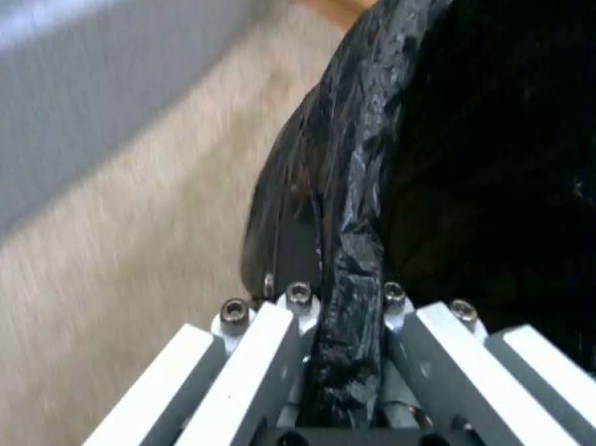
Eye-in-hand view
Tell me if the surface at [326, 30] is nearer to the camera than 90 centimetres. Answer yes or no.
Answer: yes
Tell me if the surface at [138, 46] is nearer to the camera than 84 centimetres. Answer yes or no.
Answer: yes
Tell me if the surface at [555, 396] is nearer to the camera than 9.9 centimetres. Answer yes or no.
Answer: yes
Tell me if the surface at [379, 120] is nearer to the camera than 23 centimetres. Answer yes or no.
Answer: yes
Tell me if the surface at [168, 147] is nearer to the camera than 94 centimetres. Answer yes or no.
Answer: yes
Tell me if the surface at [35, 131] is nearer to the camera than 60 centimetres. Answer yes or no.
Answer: yes
